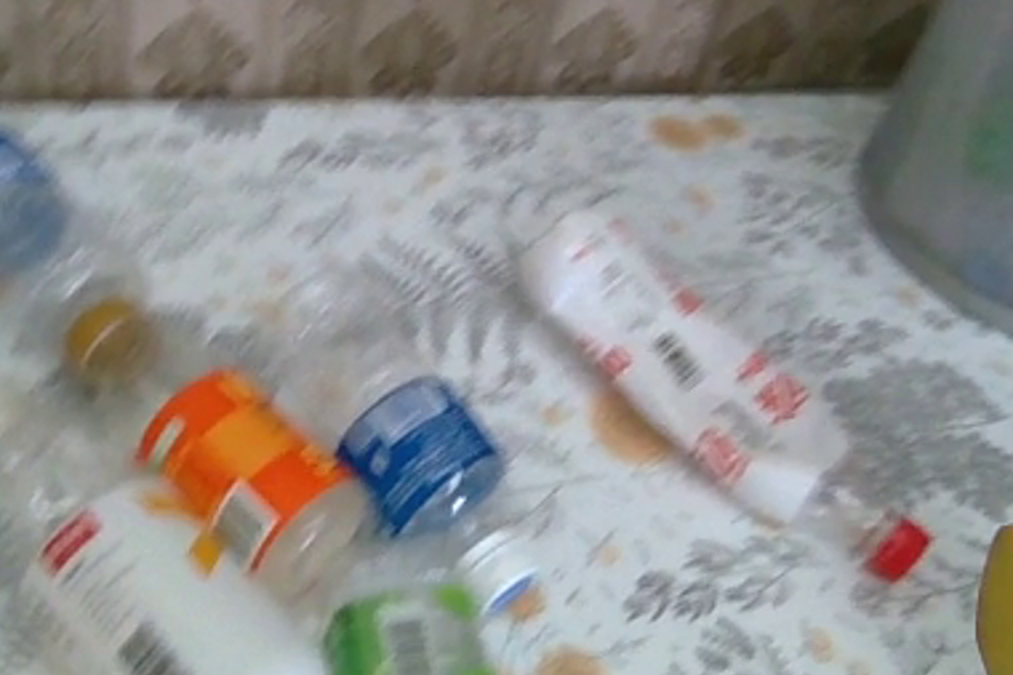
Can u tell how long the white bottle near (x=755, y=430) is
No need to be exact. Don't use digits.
nine inches
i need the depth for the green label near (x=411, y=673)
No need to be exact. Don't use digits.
fourteen inches
